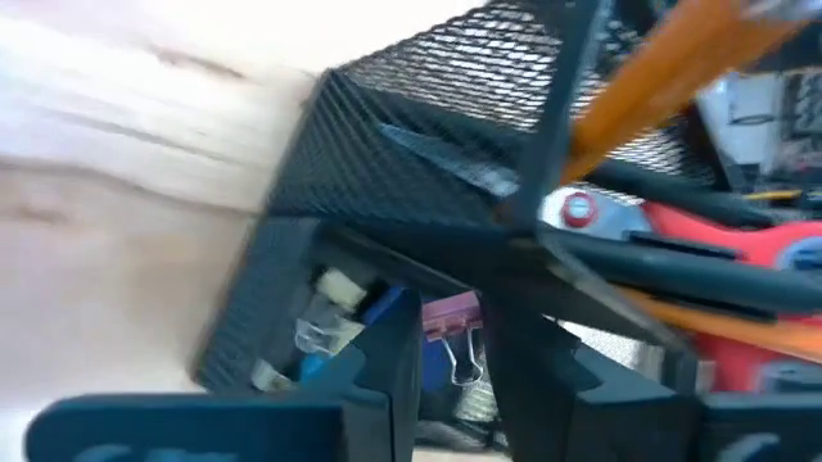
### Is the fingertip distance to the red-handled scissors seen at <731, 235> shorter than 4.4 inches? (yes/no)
yes

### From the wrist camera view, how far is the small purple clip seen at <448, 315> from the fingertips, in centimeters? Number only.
0.5

